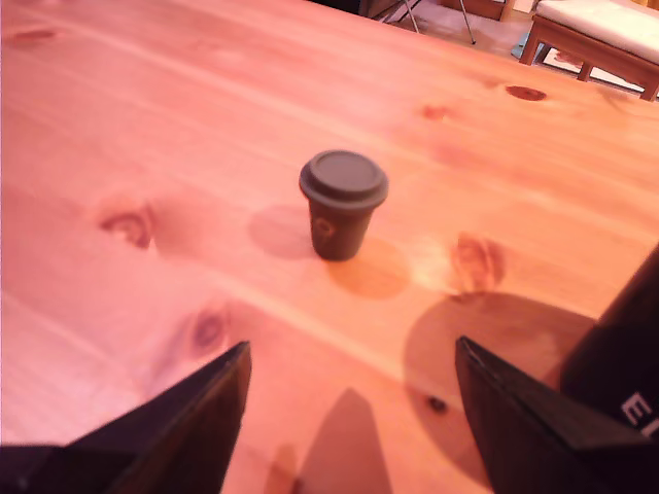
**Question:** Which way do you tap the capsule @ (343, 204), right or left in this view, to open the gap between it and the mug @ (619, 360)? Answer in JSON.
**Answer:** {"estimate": "left"}

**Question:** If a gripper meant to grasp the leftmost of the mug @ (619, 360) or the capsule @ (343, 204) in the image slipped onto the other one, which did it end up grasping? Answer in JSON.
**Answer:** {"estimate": "the mug"}

